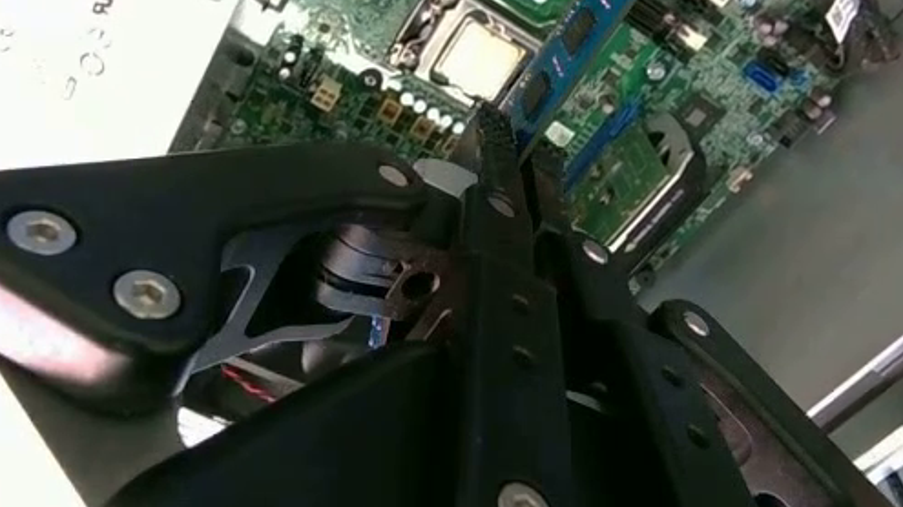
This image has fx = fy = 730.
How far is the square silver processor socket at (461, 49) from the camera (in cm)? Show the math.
Actual size ≈ 4.5 cm
Endpoints: (440, 84), (493, 1)
Size in pixels = √((493 − 440)² + (84 − 1)²) = 98 px
Distance from the camera = focal length × actual size / size in pixels = 730 × 4.5 / 98 = 33.5 cm
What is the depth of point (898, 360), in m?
0.24
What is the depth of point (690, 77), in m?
0.35
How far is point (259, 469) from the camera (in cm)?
6.3
